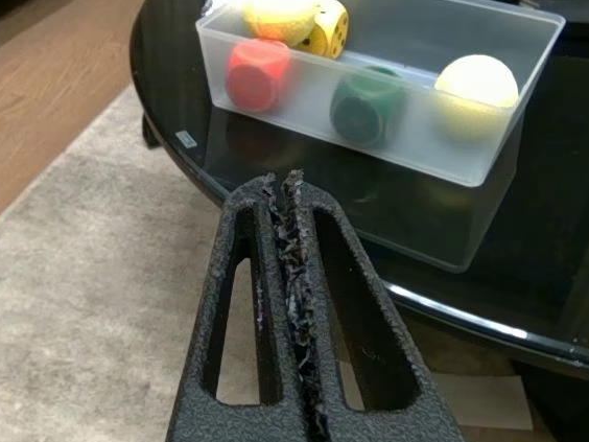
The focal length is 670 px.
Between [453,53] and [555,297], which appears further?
[453,53]

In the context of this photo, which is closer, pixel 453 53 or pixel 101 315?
pixel 453 53

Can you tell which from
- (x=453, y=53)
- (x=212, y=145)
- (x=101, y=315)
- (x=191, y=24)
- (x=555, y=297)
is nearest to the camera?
(x=555, y=297)

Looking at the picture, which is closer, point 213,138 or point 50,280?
point 213,138

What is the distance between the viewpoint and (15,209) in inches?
43.89

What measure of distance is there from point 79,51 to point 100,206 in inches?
22.72

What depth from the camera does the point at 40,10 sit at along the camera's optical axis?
1.696 m

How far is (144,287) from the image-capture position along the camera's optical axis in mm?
997

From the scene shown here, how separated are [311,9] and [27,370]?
1.962 ft

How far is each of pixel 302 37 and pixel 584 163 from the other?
25.4cm

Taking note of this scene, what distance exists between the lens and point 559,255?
1.598ft

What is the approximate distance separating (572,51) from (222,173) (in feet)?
1.310

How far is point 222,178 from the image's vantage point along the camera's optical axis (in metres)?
0.529

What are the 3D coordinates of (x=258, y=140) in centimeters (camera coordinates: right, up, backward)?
(-3.1, 6.8, -57.1)

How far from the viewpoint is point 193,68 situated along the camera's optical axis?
656 millimetres

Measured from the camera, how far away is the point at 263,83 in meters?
0.561

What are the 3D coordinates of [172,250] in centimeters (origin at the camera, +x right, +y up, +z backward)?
(-19.2, -4.4, -105.9)

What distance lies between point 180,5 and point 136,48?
0.111 metres

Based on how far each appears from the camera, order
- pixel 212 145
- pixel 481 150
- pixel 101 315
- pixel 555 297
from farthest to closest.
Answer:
1. pixel 101 315
2. pixel 212 145
3. pixel 481 150
4. pixel 555 297

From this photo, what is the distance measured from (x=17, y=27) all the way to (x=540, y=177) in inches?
57.13

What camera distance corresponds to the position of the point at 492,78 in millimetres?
537

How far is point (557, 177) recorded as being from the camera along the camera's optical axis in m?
0.555

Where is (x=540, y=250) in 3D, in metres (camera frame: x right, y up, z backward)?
(0.168, -0.020, -0.490)
